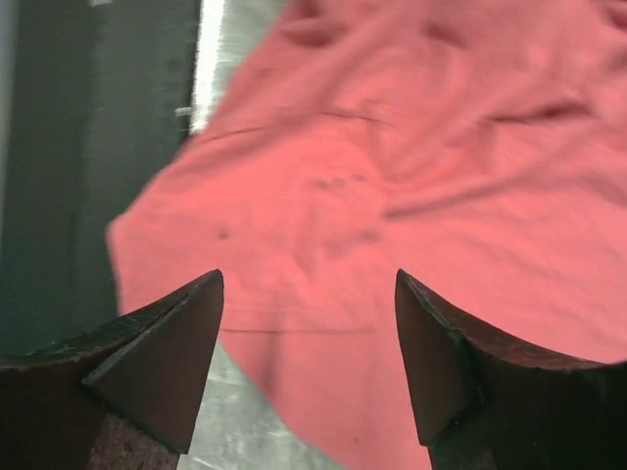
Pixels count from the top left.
### Is the camera more than 70 centimeters away from the spot at [388, 99]? Answer yes or no.
No

### Distance from the spot at [222, 258] to the spot at [19, 349]? (in centimetres)
The vector from the spot at [19, 349] to the spot at [222, 258] has a length of 15.5 centimeters.

### how far the spot at [44, 221] from the spot at [388, 99]
(in centimetres)
Measured point to point, the spot at [44, 221] and the spot at [388, 99] are 26.7 centimeters apart.

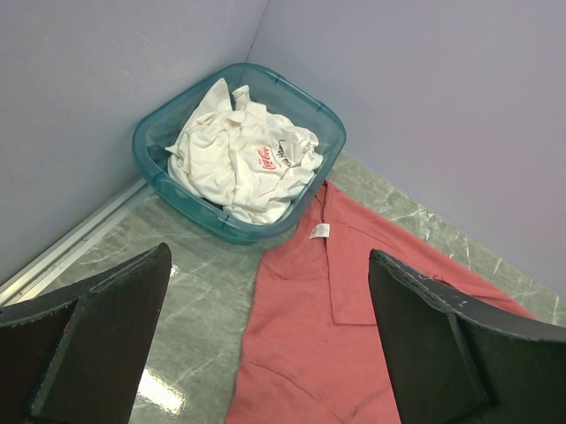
### Is the camera more than 28 centimeters away from the spot at [225, 198]? Answer yes or no.
Yes

### Distance from the spot at [274, 27] to the spot at [539, 95]? (in centimetres)
The vector from the spot at [539, 95] to the spot at [274, 27] has a length of 46.0 centimeters.

### how far the spot at [265, 306] from the spot at [148, 47]
(in centimetres)
Measured point to point, the spot at [265, 306] and the spot at [148, 47] are 34.9 centimeters apart.

